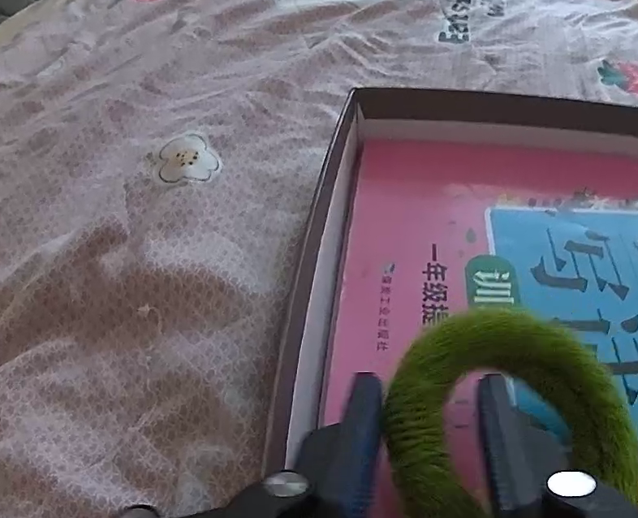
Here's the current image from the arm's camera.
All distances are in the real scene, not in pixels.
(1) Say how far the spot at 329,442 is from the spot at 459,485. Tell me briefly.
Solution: That's roughly 3.8 cm.
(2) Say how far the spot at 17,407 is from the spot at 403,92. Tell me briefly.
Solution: That's roughly 22.1 cm.
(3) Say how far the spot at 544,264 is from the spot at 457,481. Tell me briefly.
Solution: That's roughly 10.8 cm.
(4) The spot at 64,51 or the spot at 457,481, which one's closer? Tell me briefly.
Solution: Closer: the spot at 457,481
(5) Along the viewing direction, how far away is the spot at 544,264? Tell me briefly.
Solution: Roughly 18.3 cm.
